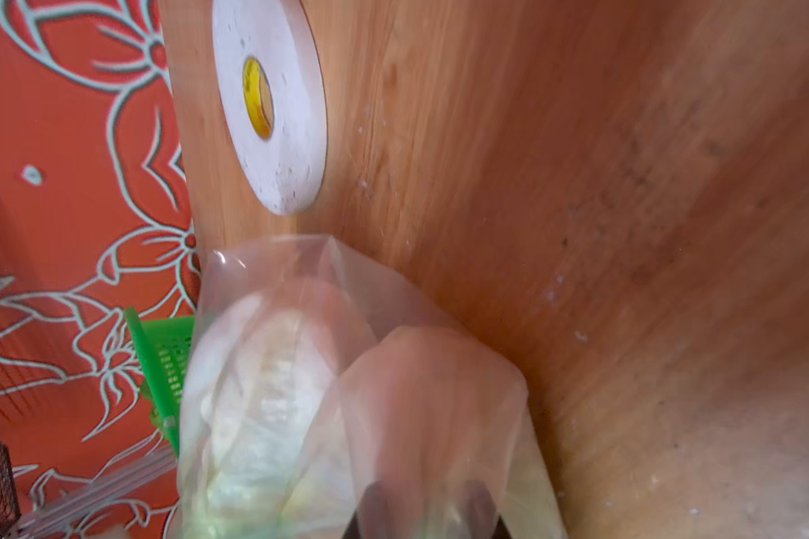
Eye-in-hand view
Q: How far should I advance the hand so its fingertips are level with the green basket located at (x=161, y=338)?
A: 26 cm
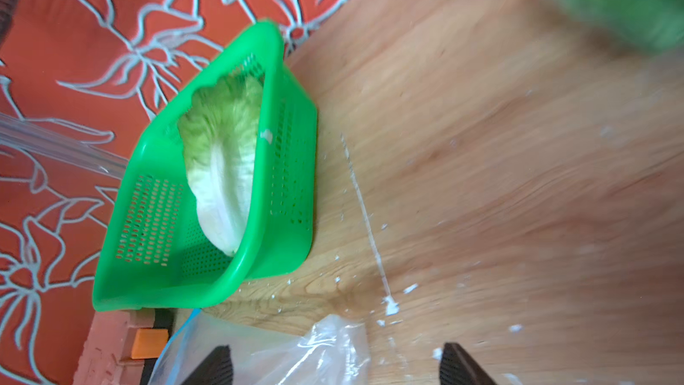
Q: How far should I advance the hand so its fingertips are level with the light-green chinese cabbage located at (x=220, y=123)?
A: 24 cm
